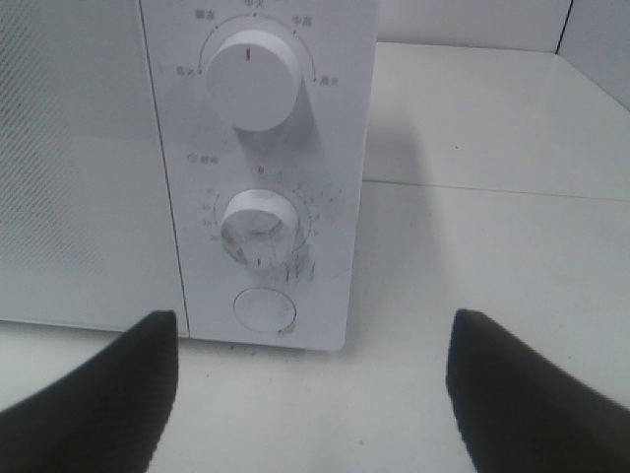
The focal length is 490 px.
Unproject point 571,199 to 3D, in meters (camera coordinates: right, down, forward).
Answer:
(0.259, -0.018, 0.500)

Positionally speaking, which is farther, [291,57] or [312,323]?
[312,323]

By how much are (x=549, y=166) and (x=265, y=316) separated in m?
0.422

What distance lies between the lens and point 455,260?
0.403m

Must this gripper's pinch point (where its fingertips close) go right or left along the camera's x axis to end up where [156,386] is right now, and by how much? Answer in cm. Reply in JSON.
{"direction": "left", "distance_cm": 3.3}

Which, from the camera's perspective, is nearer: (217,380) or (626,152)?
(217,380)

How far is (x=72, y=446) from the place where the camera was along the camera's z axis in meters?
0.068

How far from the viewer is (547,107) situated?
0.728 meters

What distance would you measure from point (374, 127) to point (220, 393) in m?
0.433

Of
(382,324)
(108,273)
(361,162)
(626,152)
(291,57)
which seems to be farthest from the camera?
(626,152)

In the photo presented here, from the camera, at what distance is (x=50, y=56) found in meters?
0.212

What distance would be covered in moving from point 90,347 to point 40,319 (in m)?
0.033

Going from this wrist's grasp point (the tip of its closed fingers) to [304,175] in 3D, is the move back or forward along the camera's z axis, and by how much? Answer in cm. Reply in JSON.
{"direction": "forward", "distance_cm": 10.9}

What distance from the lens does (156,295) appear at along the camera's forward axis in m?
0.280

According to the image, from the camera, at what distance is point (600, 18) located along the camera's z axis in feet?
2.738

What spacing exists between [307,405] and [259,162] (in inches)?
5.64

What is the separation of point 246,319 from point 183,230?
0.067 m

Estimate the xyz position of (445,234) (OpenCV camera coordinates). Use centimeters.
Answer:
(11.6, 1.5, 43.6)

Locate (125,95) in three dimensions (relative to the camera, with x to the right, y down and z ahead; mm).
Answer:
(-83, -54, 217)

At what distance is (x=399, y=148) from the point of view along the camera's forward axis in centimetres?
58.3

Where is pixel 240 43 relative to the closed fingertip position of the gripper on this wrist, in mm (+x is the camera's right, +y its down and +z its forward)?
(-28, -96, 65)

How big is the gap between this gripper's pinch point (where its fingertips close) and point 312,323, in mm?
164

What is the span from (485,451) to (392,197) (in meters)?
0.392

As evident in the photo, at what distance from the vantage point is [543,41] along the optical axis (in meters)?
0.965

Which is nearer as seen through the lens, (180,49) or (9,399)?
(180,49)

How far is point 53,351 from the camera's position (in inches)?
11.93

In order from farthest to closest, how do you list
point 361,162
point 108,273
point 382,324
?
point 382,324 → point 108,273 → point 361,162
